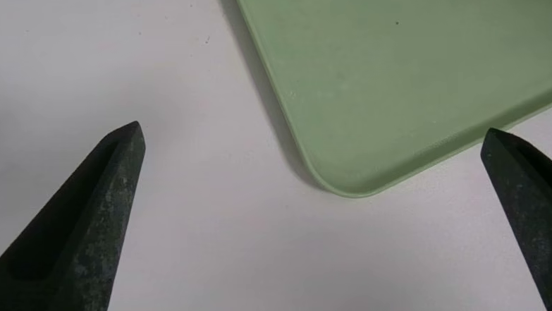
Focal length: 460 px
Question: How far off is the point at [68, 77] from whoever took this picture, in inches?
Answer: 9.5 inches from the camera.

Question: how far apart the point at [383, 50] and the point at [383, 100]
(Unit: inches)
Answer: About 1.2 inches, straight-line.

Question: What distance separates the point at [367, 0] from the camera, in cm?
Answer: Around 27.1 centimeters.

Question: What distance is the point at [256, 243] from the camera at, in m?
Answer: Approximately 0.266 meters.

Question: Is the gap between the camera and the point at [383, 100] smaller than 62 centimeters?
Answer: Yes

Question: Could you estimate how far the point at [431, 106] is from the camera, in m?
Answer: About 0.282 meters from the camera.

